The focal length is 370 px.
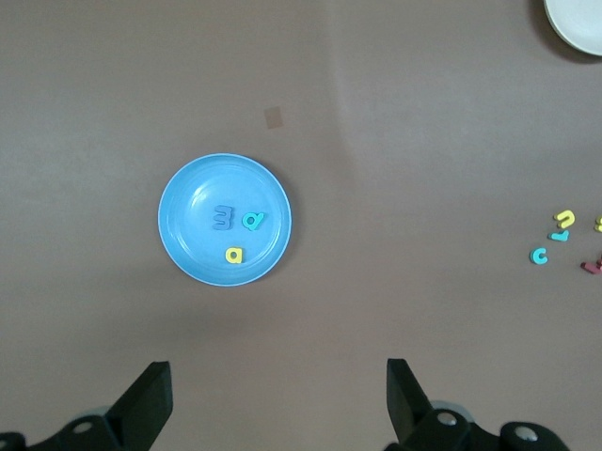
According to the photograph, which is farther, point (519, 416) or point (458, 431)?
point (519, 416)

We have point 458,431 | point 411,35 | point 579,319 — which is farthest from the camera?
point 579,319

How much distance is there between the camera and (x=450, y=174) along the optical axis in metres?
0.555

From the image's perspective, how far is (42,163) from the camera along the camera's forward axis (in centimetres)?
55.3

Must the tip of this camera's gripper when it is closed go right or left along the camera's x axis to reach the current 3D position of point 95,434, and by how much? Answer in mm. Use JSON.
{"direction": "left", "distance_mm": 47}

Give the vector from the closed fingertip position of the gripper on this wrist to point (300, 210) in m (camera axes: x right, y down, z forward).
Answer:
(0.005, -0.091, 0.397)

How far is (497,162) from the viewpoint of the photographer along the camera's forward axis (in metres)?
0.552

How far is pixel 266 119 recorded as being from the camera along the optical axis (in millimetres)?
545

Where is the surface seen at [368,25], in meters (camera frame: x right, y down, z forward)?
(0.094, -0.298, 0.529)

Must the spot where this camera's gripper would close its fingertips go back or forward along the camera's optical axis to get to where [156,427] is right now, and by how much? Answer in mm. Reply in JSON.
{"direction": "back", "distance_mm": 31}

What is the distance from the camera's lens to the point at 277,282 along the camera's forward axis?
0.575 m

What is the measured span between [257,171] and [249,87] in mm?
125

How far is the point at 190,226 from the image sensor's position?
0.559m

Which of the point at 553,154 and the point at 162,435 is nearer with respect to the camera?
the point at 553,154

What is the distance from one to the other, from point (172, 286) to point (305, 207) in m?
0.244

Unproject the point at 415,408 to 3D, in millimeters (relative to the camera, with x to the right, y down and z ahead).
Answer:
(35, 56, 114)

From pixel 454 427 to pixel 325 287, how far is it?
1.567ft

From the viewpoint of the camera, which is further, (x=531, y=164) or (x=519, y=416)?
(x=519, y=416)

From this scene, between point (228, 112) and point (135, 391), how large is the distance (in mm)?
483

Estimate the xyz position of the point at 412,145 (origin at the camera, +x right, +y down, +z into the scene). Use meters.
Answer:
(0.164, -0.128, 0.549)

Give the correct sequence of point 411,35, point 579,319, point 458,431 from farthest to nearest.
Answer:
point 579,319, point 411,35, point 458,431

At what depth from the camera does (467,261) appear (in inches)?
22.47

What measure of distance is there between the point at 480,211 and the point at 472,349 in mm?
225

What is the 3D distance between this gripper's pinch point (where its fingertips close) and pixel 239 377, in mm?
475

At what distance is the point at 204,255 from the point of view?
1.847 feet

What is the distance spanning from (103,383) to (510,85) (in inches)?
31.24

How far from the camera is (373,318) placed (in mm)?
582
